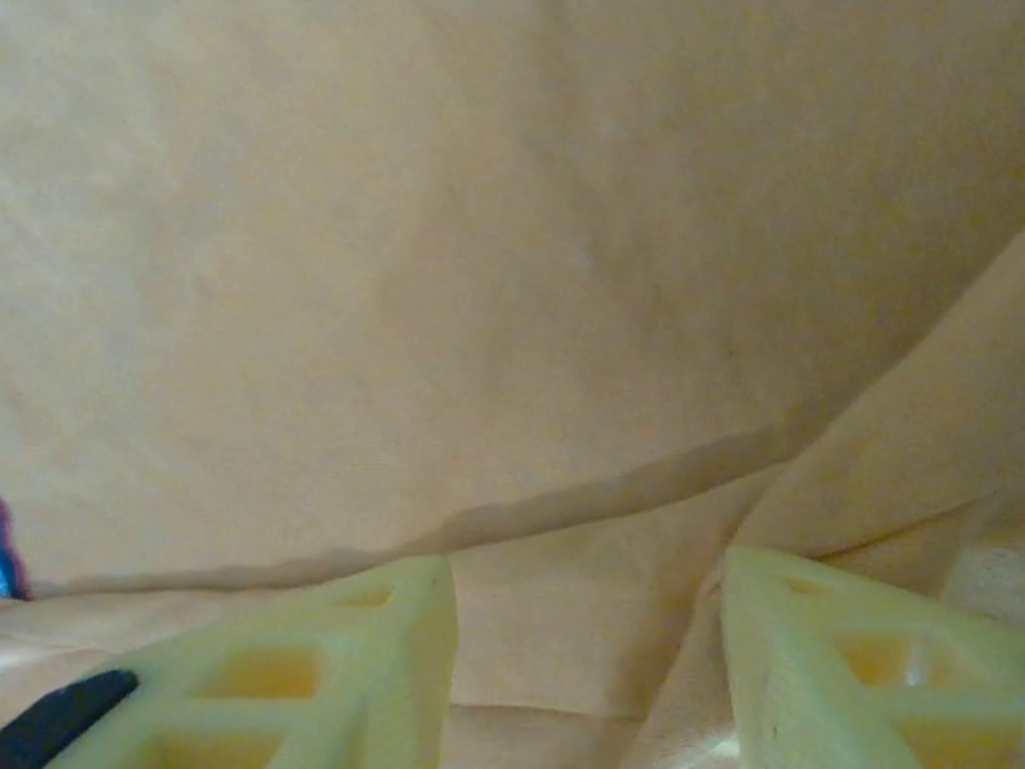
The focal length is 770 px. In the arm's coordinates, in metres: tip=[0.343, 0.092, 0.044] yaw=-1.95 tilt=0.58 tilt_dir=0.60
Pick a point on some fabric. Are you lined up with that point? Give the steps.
Fabric: at (570, 208)
Going straight down, the gripper lands at: (674, 507)
Gap right in the picture ≈ -0.016 m
Gap up in the picture ≈ 0.045 m
Picture right, in the arm's axes = (cos(yaw), sin(yaw)) = (cos(-1.95), sin(-1.95)) = (-0.370, -0.929)
Picture up, in the arm's axes = (-sin(yaw), cos(yaw)) = (0.929, -0.370)
Move = gap right × picture right + gap up × picture up = -0.016 × (-0.370, -0.929) + 0.045 × (0.929, -0.370) = (0.048, -0.002) m
Goal = tip + move = (0.343, 0.092) + (0.048, -0.002) = (0.391, 0.090) m
Distance to move = √(0.048² + (-0.002)²) = 0.048 m
Lined up (within 0.02 m)? 0.048 ≥ 0.02, so no
